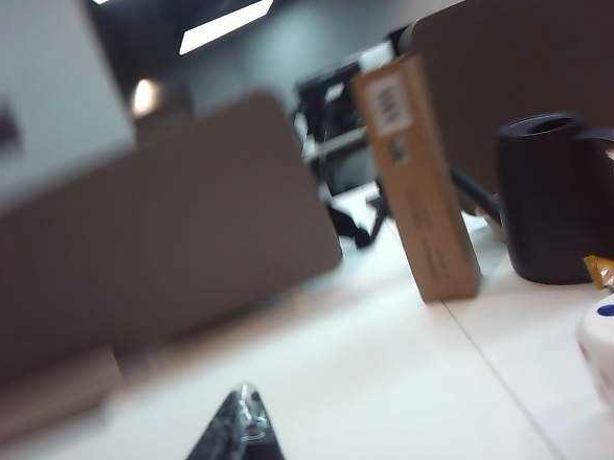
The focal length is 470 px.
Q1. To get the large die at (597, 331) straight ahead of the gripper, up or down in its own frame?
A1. Down.

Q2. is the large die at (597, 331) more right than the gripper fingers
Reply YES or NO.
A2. YES.

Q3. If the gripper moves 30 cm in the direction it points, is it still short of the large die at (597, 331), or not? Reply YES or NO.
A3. NO.

